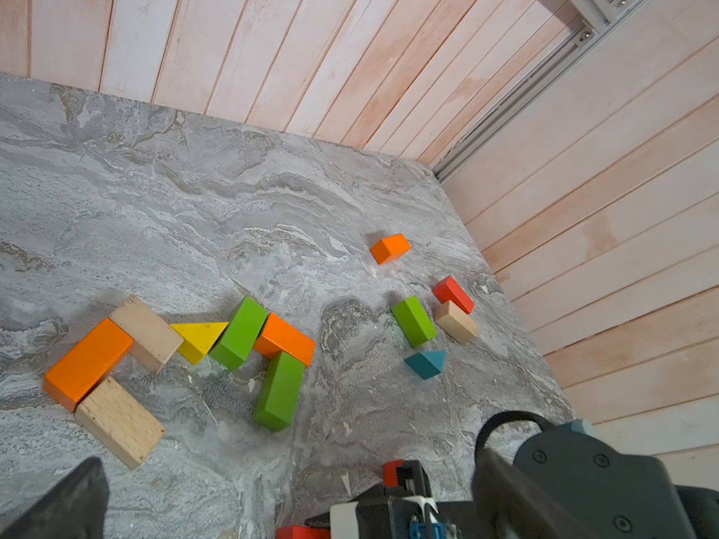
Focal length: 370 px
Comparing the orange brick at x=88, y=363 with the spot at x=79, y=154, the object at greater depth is the spot at x=79, y=154.
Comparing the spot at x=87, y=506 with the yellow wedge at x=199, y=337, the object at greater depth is the yellow wedge at x=199, y=337.
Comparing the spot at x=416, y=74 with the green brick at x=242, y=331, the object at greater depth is the spot at x=416, y=74.
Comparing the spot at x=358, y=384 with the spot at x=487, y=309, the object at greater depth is the spot at x=487, y=309.
